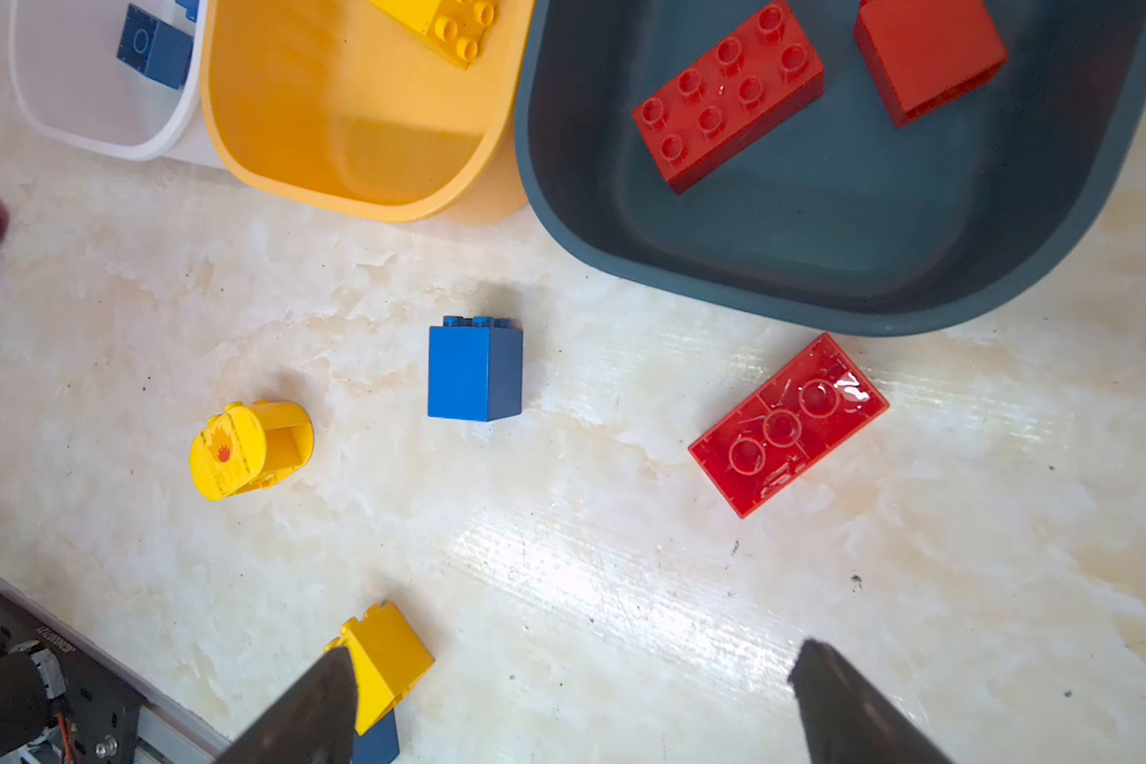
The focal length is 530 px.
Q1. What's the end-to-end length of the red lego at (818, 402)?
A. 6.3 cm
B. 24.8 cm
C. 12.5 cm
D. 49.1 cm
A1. A.

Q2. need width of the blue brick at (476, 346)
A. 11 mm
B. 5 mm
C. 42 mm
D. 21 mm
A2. C.

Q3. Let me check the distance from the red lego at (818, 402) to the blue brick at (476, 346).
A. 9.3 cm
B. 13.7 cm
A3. B.

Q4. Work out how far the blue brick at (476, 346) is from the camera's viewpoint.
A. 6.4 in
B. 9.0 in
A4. B.

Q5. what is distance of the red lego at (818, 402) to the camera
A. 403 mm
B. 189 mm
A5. B.

